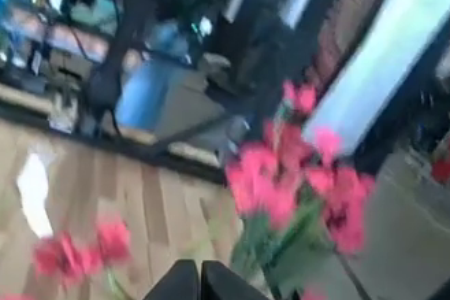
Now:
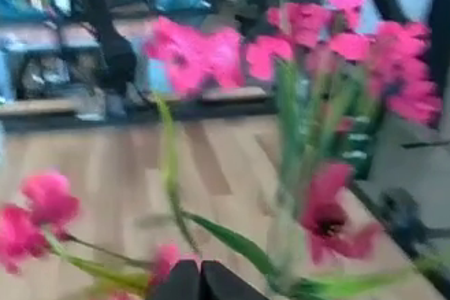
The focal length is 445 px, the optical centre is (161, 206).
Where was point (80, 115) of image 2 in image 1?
[51, 121]
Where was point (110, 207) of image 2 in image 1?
[57, 220]
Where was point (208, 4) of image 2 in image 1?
[190, 61]
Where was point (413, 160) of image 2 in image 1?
[313, 260]
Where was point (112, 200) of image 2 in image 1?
[61, 214]
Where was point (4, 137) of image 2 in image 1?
out of view
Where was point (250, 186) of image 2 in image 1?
[185, 244]
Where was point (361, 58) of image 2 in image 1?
[323, 192]
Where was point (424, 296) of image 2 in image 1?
out of view
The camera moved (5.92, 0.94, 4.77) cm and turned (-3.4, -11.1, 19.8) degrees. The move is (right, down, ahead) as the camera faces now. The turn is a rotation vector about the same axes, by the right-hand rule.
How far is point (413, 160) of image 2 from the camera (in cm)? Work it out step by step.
Same point in image 1: (313, 260)
Lens distortion: small
Corrected for the turn = (313, 260) rotated by (3.4, 11.1, -19.8) degrees = (421, 162)
Disparity in x = 421 − 413 = 8 px, too small to triangulate
Depth by eye ≈ 258.7 cm
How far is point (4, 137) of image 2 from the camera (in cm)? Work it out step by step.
Same point in image 1: out of view, so can't triangulate
Depth by eye ≈ 91.7 cm
